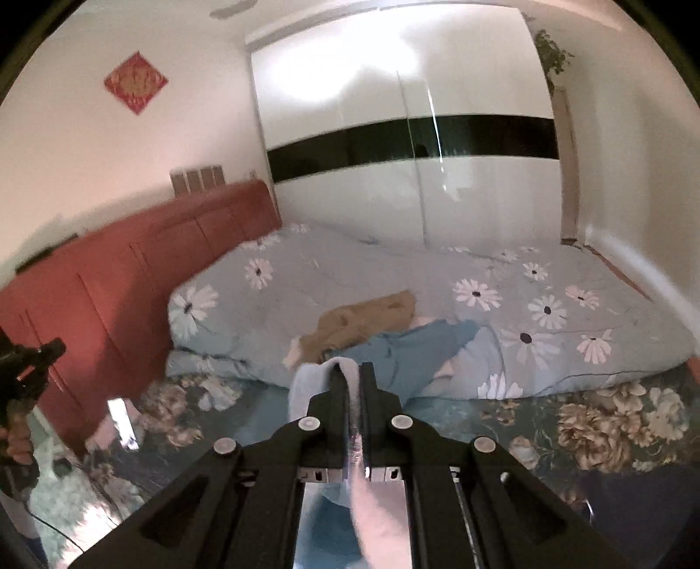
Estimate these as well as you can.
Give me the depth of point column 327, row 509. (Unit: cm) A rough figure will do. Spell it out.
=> forty-one centimetres
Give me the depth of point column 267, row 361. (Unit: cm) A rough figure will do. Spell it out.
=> seventy-six centimetres
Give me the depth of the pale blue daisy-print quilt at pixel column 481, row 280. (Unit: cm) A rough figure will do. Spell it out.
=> one hundred six centimetres
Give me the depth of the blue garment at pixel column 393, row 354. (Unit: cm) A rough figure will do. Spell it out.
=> seventy centimetres
